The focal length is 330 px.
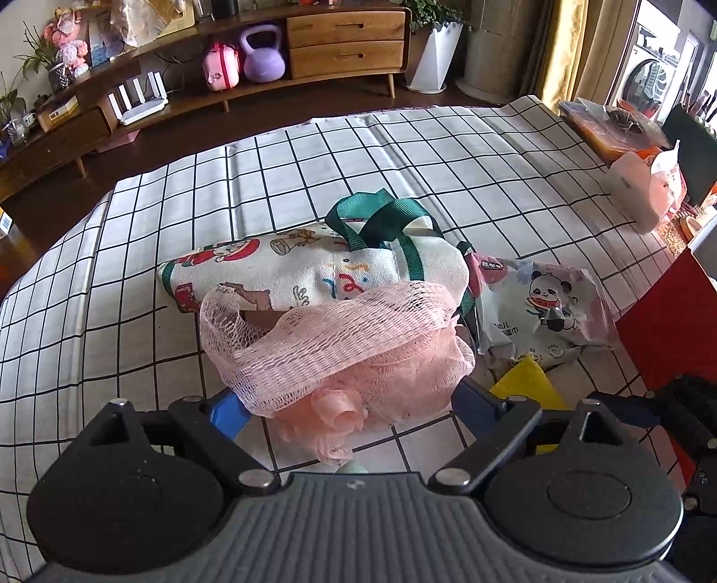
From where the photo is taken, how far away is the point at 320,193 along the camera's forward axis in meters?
0.305

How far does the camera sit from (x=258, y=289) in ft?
0.483

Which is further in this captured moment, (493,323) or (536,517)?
(493,323)

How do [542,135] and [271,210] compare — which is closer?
[271,210]

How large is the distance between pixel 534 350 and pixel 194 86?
5.553 feet

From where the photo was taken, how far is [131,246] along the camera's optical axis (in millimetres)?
275

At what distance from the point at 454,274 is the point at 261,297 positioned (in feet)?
0.286

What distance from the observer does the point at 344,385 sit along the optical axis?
0.142m

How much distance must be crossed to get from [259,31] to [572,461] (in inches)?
59.73

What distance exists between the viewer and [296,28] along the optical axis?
0.987 metres

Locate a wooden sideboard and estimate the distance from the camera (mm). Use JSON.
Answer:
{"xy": [345, 40], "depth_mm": 1085}

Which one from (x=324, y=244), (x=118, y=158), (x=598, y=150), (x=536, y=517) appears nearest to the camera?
(x=536, y=517)

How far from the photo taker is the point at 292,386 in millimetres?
122

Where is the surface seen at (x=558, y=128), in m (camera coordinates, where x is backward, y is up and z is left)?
(-0.375, 0.246, -0.295)

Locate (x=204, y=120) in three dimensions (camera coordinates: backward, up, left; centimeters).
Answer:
(-130.6, 83.6, 70.8)

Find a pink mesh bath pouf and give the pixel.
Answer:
[340, 345]

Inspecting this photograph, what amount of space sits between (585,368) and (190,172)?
0.430 m

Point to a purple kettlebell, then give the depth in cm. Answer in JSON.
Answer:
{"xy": [265, 54], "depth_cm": 106.0}

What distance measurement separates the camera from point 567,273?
0.761ft

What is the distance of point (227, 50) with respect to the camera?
101.6cm
